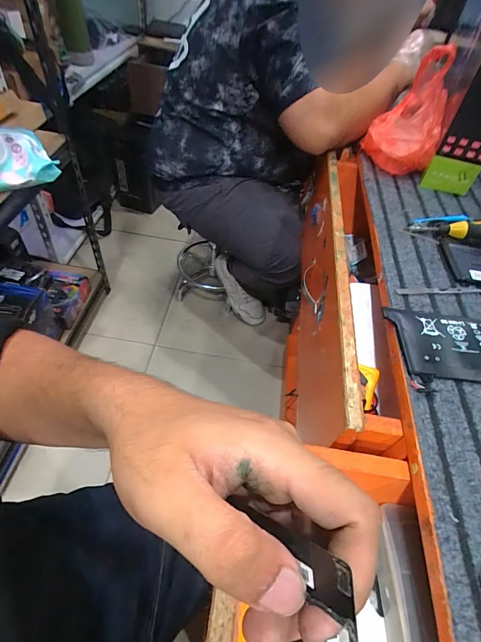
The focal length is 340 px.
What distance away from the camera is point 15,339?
29.1cm

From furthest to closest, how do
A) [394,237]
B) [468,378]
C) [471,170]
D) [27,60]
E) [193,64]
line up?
[27,60]
[193,64]
[471,170]
[394,237]
[468,378]

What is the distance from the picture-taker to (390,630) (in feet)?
1.049

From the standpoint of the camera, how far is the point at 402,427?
34.1 cm

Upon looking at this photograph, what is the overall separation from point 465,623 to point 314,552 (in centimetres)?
20.3

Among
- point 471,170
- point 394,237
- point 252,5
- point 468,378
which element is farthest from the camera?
point 252,5

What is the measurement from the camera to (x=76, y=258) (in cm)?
146.2

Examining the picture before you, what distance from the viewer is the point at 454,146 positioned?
562 millimetres

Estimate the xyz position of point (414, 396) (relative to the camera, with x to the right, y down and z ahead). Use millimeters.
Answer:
(172, 75, 339)

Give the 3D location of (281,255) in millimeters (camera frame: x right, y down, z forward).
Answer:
(103, -163, 854)

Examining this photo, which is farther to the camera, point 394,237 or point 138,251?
point 138,251

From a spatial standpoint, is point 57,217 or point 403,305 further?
point 57,217

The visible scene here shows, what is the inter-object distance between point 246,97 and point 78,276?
81.0cm

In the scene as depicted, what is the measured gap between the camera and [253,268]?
933 mm

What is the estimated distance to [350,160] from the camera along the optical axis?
2.387 feet

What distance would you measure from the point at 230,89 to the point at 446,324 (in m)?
0.670

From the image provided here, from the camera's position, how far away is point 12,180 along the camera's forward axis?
0.735 metres

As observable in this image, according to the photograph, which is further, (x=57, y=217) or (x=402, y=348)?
(x=57, y=217)

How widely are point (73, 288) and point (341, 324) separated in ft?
3.439

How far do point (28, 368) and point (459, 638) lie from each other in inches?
13.84

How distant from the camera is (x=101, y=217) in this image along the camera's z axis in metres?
1.674

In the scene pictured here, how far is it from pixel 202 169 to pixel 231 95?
0.183 metres

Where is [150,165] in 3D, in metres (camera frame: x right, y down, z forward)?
(-0.248, -0.431, 0.947)
